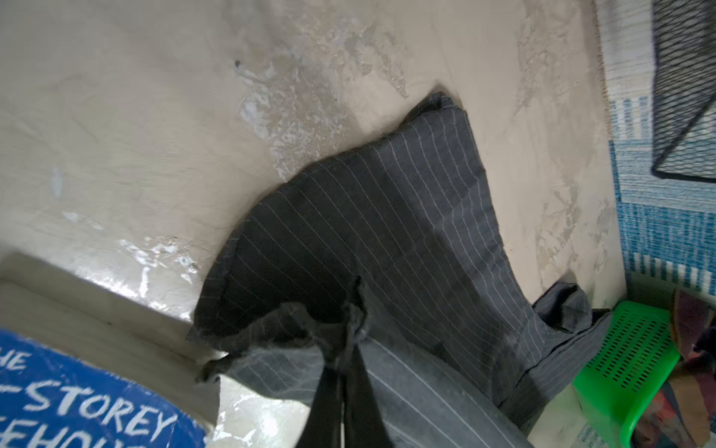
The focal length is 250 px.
Input: camera to the cloth at pixel (387,217) distance pls
[1] 11.8 cm [2] 6.8 cm [3] 20.6 cm
Output: [3] 20.6 cm
Input: please estimate depth for the surface at (534,143)
[1] 16.7 cm [2] 76.0 cm [3] 27.6 cm [4] 45.8 cm
Output: [3] 27.6 cm
Input: Camera-to-surface at (573,126) range?
[1] 30.0 cm [2] 16.2 cm [3] 8.8 cm [4] 55.3 cm
Output: [1] 30.0 cm
Input: Straight-line distance, the blue book at pixel (77,400) to the cloth at pixel (387,217)?
[1] 12.6 cm [2] 20.6 cm [3] 4.7 cm [4] 7.6 cm
Output: [2] 20.6 cm
Input: Estimate the real-world distance between the surface at (180,99) and the surface at (513,228).
[1] 71.5 cm [2] 16.4 cm [3] 7.9 cm [4] 34.2 cm
Output: [4] 34.2 cm
Input: depth from camera for the blue book at pixel (77,400)
[1] 12.6 cm [2] 5.8 cm [3] 2.7 cm [4] 27.5 cm
Output: [1] 12.6 cm
Input: How far away does the surface at (560,371) sit from the point where this was shot?
[1] 40.7 cm [2] 70.9 cm
Output: [1] 40.7 cm
